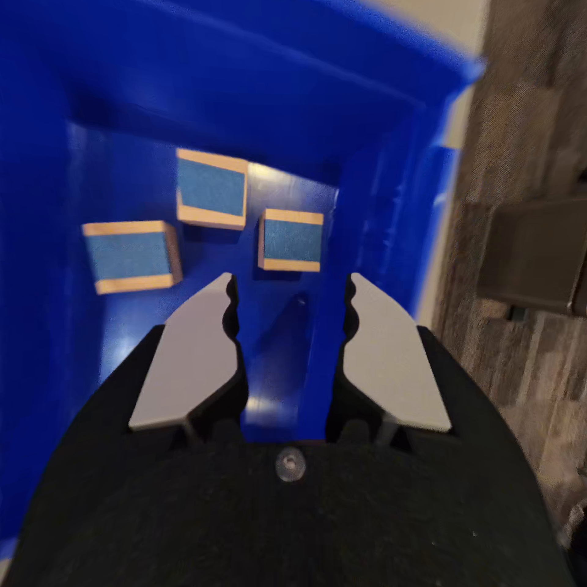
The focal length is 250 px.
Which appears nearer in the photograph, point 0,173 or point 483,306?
point 0,173

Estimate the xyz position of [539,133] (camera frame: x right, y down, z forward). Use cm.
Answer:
(108.7, -70.8, 108.9)

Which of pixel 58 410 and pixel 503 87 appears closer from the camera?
pixel 58 410

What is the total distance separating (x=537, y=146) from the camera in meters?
1.099

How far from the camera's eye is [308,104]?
0.136 metres

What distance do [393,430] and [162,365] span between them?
67 mm

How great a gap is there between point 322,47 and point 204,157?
0.078 meters

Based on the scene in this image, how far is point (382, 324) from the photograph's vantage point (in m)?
0.091

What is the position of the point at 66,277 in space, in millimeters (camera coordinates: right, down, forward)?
(-152, -11, 164)

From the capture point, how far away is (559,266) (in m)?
0.887

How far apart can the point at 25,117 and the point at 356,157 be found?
18.9cm

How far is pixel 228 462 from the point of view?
49 millimetres

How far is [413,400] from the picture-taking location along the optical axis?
0.215 ft

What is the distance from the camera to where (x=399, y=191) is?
135 millimetres

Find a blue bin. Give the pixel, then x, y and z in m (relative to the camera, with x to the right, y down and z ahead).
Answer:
(159, 95), at (-0.080, -0.118, 0.146)

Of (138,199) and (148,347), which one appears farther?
(138,199)

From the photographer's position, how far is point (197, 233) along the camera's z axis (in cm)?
18.3
